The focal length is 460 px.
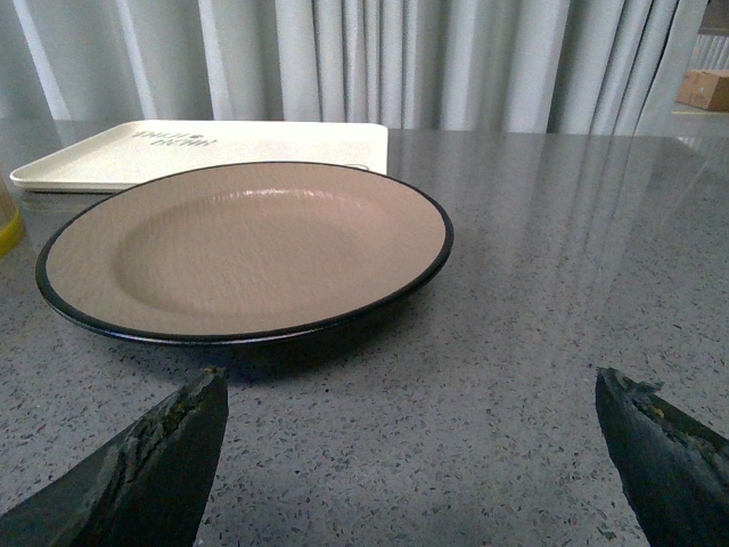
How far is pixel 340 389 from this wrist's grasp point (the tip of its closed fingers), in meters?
0.120

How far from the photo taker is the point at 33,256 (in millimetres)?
324

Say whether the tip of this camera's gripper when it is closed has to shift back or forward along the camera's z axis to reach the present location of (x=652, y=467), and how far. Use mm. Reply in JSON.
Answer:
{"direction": "back", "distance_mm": 18}

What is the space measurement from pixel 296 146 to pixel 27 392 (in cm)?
44.6

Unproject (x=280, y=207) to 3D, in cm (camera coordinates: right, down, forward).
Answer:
(-6.4, -5.4, 34.4)

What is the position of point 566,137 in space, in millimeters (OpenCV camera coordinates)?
(305, -214, 681)

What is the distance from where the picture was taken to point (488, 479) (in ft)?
0.568

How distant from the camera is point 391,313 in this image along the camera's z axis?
10.57 inches

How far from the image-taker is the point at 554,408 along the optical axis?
20.5cm

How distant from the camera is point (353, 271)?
27.4 cm

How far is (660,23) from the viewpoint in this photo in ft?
1.894

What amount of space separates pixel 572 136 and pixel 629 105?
0.271ft

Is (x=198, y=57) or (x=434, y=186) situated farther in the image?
(x=198, y=57)

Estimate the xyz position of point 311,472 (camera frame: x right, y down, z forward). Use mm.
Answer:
(-21, 75, 175)

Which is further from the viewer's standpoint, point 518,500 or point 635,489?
point 518,500

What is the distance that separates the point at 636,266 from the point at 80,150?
59.6cm

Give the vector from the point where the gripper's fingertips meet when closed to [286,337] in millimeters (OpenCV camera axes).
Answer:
(-39, 1, 79)

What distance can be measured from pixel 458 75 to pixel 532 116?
0.125 metres

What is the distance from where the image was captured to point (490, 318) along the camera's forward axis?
0.267 m

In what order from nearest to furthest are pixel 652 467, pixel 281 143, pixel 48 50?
pixel 652 467, pixel 281 143, pixel 48 50

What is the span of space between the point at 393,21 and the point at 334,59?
0.099 metres

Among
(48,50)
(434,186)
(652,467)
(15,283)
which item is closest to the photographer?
(652,467)

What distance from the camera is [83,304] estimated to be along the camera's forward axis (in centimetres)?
20.1

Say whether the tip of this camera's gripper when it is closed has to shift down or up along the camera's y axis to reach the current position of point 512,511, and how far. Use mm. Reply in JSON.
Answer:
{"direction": "down", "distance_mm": 61}

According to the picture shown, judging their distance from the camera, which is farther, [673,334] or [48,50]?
[48,50]

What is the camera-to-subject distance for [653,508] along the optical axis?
82 millimetres

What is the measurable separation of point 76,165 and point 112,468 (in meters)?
0.548
